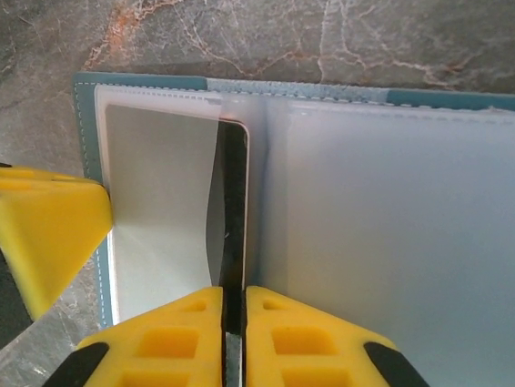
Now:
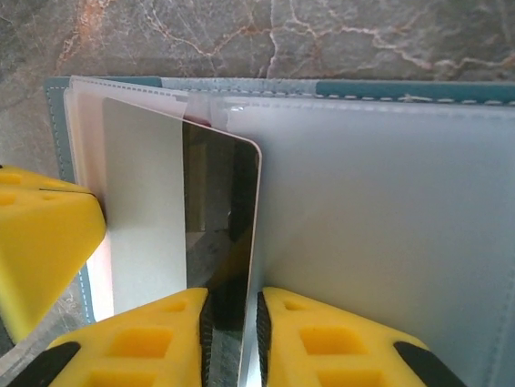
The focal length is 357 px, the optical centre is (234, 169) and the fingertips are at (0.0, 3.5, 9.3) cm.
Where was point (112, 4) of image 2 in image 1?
[149, 17]
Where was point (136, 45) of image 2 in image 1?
[172, 60]
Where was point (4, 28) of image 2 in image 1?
[24, 30]
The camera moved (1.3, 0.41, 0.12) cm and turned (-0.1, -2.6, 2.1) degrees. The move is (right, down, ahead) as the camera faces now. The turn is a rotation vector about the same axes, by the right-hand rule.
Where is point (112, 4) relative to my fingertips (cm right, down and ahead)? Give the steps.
Match in image 1: (149, 17)
Lens distortion: small
With the camera's turn undone = (149, 17) rotated by (0.1, 2.6, -2.1) degrees = (160, 21)
Shift in x = 160 - 112 = 48 px
Pixels from centre = 160 - 234 = -74 px
Depth = (focal length · move right - pixels from centre · move ahead) / shift = (357 · 1.3 - (-74) · 0.12) / 48 = (464.1 - (-8.88)) / 48 = 472.98 / 48 = 9.9 cm
Right of the camera = (x - centre x) · depth / focal length = (112 - 234) · 9.9 / 357 = -3.4 cm
Down from the camera = (y - centre y) · depth / focal length = (4 - 169) · 9.9 / 357 = -4.6 cm
Offset = (right, down, depth) - fingertips = (-3.4, -4.6, 9.9) - (0.0, 3.5, 9.3) = (-3.4, -8.1, 0.6) cm
Between the fingers? no
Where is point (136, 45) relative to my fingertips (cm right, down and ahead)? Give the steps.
Match in image 1: (172, 60)
Lens distortion: small
With the camera's turn undone = (172, 60) rotated by (0.1, 2.6, -2.1) degrees = (185, 62)
Shift in x = 185 - 136 = 49 px
Pixels from centre = 185 - 234 = -49 px
Depth = (focal length · move right - pixels from centre · move ahead) / shift = (357 · 1.3 - (-49) · 0.12) / 49 = (464.1 - (-5.88)) / 49 = 469.98 / 49 = 9.6 cm
Right of the camera = (x - centre x) · depth / focal length = (136 - 234) · 9.6 / 357 = -2.6 cm
Down from the camera = (y - centre y) · depth / focal length = (45 - 169) · 9.6 / 357 = -3.3 cm
Offset = (right, down, depth) - fingertips = (-2.6, -3.3, 9.6) - (0.0, 3.5, 9.3) = (-2.6, -6.8, 0.3) cm
Between the fingers? no
